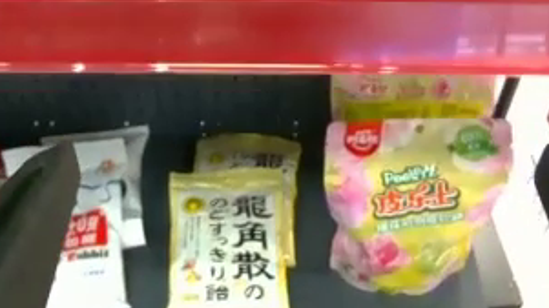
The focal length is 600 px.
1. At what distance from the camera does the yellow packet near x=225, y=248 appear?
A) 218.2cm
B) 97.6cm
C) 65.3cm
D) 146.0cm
C
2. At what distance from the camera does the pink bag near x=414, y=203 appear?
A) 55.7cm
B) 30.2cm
A
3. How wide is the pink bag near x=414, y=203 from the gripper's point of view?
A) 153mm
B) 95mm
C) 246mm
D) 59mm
A
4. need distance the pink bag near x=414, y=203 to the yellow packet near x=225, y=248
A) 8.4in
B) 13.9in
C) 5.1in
A
